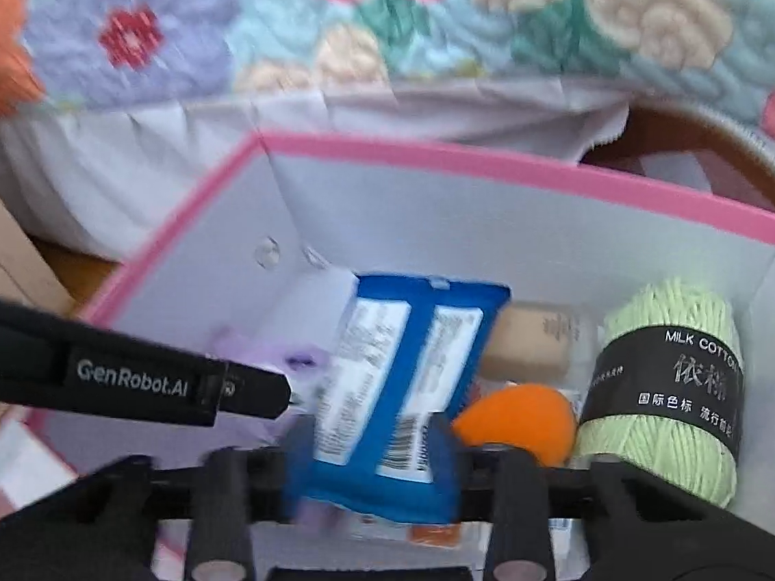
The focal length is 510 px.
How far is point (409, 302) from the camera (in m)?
0.253
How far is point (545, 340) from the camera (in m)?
0.243
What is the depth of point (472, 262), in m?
0.278
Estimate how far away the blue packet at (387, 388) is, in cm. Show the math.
Real size ≈ 6.5 cm
Edge pixels: (327, 373), (463, 407)
Size in pixels = √((463 − 327)² + (407 − 373)²) = 140 px
Depth = focal length × real size / size in pixels = 510 × 6.5 / 140 = 23.7 cm
